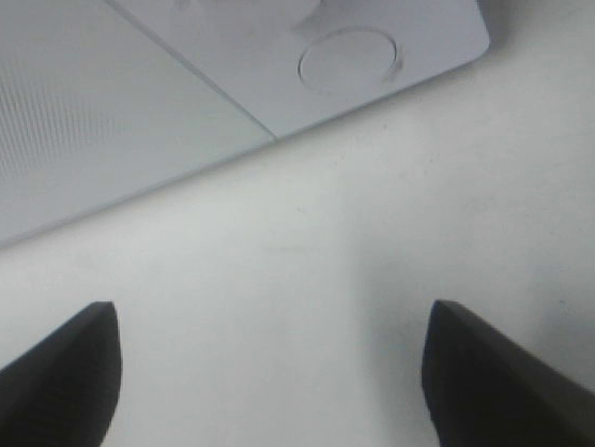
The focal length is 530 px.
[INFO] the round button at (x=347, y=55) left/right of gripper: Right
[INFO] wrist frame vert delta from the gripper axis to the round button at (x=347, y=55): Up 53 mm
